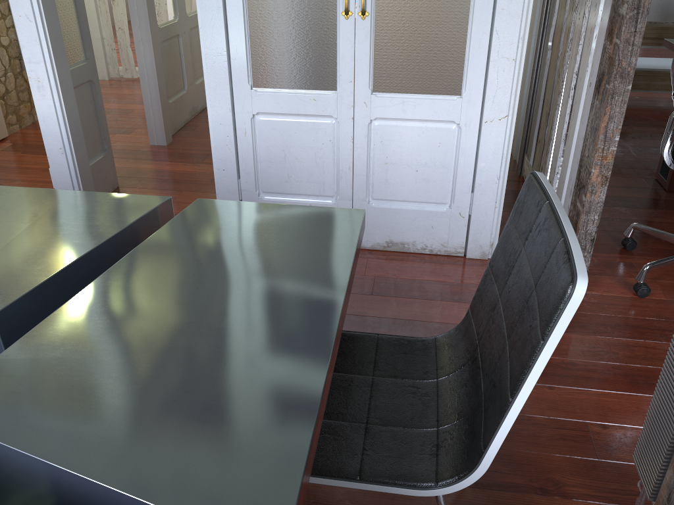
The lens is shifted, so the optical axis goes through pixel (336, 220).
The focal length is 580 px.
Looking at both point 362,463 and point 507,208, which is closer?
point 362,463

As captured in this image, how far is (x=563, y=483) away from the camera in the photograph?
1.59 m

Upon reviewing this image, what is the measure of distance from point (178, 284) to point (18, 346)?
0.32m

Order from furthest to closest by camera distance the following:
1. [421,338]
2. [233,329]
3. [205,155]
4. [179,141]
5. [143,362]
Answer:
[179,141] → [205,155] → [421,338] → [233,329] → [143,362]

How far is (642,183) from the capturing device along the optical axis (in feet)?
11.1

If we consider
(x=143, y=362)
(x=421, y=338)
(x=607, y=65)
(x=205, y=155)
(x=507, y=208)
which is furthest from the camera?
(x=205, y=155)

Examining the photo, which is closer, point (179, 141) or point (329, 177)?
point (329, 177)

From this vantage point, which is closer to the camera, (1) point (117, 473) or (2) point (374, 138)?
(1) point (117, 473)

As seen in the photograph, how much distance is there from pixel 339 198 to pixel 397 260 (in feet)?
1.26

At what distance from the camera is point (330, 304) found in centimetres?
120

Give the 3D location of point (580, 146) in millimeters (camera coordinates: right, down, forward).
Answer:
(955, -289, 2283)

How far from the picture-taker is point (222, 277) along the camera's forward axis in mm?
1290

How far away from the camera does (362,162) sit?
98.6 inches

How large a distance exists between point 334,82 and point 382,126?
267 mm

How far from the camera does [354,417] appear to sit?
3.92ft

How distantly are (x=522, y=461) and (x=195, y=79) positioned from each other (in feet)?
12.2

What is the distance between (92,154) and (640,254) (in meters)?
2.76

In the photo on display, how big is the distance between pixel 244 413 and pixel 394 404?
406 mm

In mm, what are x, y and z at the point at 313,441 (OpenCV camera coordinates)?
(-36, 346, 909)

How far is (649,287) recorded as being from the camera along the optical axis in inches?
92.1

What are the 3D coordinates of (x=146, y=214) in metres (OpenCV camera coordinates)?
(-0.51, -0.01, 1.57)

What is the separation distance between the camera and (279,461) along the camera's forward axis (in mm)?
852

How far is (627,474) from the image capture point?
5.29ft
